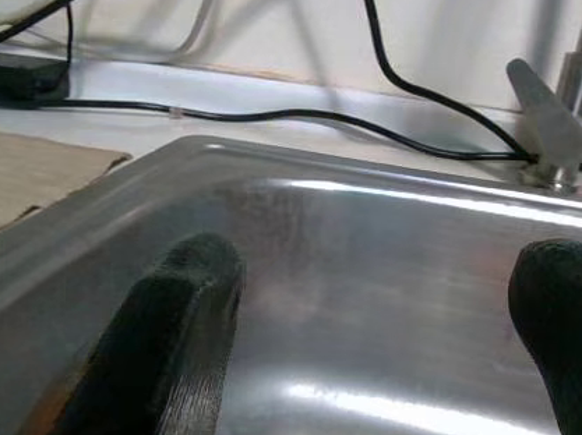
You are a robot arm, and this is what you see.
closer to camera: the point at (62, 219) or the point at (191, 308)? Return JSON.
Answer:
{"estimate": "point at (191, 308)"}
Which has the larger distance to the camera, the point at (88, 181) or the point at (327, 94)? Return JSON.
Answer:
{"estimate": "point at (327, 94)"}
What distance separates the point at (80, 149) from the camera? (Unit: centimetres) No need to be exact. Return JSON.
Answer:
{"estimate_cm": 37}
